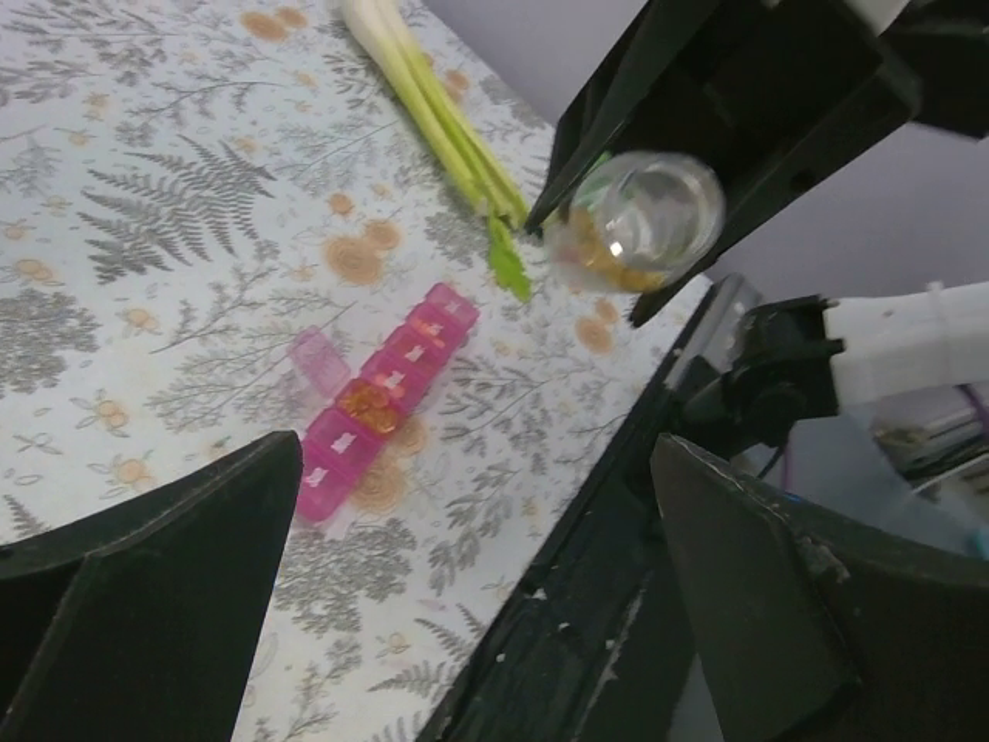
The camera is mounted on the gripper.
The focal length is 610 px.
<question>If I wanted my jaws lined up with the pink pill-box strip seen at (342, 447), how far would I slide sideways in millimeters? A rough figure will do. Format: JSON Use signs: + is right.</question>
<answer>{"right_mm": -78}</answer>
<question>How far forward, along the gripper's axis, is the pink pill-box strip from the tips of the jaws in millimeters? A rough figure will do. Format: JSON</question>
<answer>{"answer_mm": 104}</answer>
